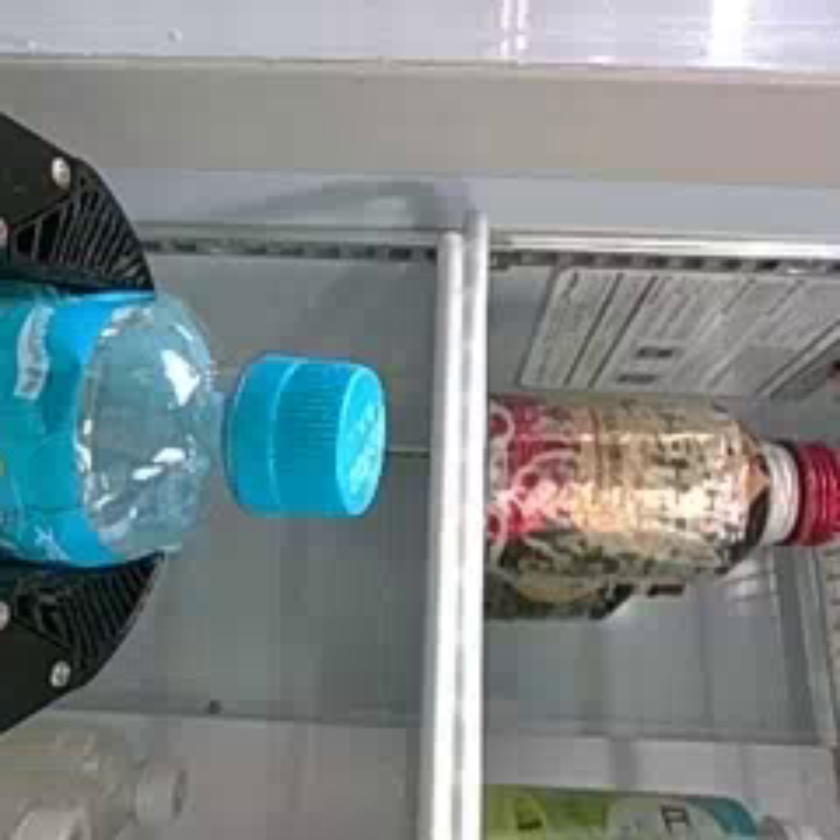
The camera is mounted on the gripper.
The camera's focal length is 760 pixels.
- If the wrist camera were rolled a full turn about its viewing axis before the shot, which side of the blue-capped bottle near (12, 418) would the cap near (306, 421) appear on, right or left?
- right
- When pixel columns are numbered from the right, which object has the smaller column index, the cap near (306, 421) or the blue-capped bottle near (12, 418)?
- the cap
